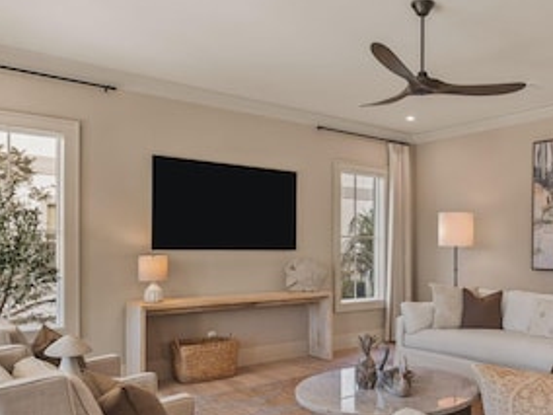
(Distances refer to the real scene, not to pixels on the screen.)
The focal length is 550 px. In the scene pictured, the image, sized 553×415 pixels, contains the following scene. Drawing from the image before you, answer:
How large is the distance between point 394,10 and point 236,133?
2.73 meters

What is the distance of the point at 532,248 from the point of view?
5.31 meters

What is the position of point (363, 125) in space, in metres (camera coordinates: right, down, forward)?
(1.07, -0.97, 6.58)

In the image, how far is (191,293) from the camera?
18.2 ft

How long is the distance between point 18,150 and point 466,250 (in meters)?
4.46

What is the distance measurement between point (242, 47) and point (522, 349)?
10.2 ft

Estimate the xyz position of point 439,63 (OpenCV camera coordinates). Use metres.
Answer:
(1.28, -1.12, 4.20)

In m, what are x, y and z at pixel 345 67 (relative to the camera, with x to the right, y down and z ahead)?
(0.60, -1.13, 4.56)

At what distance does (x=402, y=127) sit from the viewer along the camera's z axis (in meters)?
6.65

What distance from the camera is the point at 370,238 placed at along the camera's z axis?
22.0 feet

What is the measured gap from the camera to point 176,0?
11.9 ft

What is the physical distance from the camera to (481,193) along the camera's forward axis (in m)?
5.99

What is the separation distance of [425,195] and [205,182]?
2.79 meters

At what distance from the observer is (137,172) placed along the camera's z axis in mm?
5338

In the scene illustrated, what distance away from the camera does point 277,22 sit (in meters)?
3.80

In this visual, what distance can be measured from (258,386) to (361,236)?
248 cm

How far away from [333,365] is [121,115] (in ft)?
9.89

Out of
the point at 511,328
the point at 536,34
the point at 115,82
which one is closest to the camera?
the point at 536,34

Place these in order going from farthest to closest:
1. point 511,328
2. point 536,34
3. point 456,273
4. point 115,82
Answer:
point 456,273, point 115,82, point 511,328, point 536,34

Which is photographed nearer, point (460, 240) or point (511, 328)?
point (511, 328)

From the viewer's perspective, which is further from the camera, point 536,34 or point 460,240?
point 460,240

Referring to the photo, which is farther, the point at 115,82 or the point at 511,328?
the point at 115,82

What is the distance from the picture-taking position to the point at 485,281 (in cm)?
587
